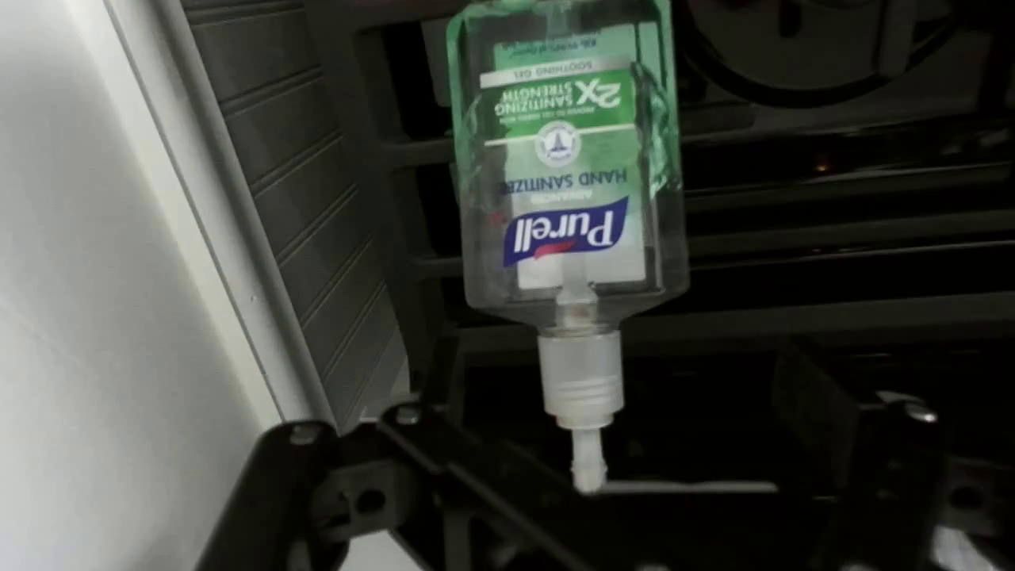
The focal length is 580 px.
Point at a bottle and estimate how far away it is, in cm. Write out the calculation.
Position in the image: (561, 68)
Endpoints: (463, 251), (683, 235)
Span in the image = sqrt((683 - 463)^2 + (251 - 235)^2) = 221 px
True span ≈ 6.8 cm
Distance from the camera = focal length * true span / span in the image = 580 * 6.8 / 221 = 17.8 cm
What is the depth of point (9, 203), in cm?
19.2
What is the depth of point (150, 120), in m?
0.232
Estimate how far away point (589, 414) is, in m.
0.184
